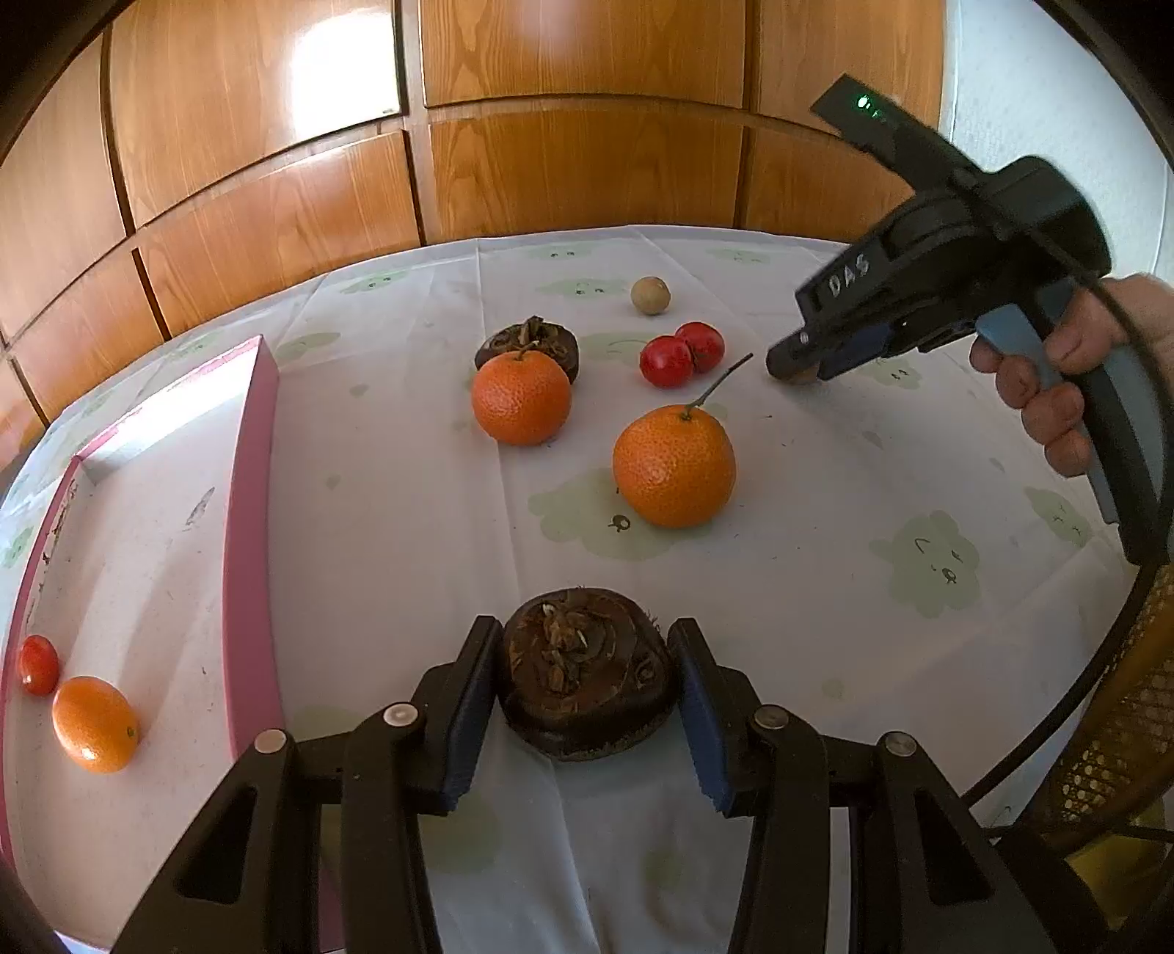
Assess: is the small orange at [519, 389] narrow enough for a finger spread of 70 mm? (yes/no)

yes

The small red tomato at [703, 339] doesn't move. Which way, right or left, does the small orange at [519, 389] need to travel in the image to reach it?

right

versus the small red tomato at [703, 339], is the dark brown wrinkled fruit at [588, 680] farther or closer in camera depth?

closer

